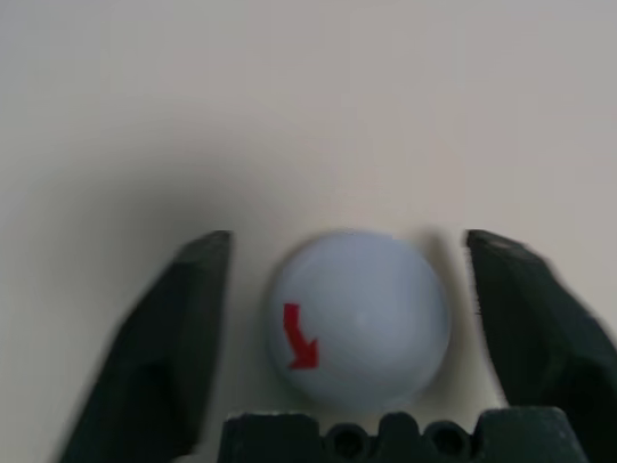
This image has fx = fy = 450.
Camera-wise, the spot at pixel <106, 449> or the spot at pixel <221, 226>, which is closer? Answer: The spot at pixel <106, 449>
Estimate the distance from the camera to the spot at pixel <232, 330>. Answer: 5.5 inches
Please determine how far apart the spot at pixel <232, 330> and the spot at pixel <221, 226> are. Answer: 1.5 inches
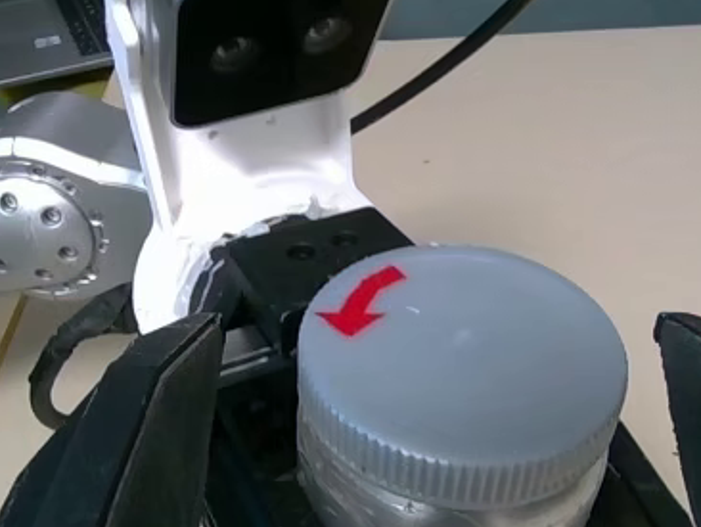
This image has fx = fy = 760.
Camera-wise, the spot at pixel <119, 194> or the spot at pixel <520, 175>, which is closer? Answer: The spot at pixel <119, 194>
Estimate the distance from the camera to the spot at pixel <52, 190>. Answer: 8.3 inches
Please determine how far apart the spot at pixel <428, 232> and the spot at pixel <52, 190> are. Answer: 10.6 inches
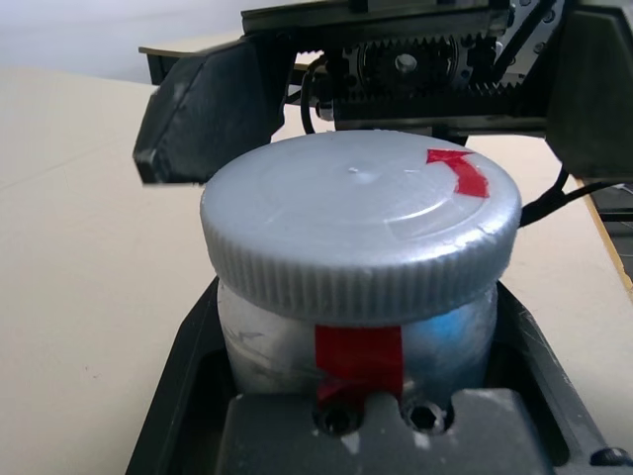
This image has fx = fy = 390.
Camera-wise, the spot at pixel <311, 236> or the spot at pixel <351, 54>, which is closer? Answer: The spot at pixel <311, 236>
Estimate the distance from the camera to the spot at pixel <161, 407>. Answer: 2.7 inches
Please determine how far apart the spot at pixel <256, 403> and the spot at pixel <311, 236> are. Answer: 1.1 inches
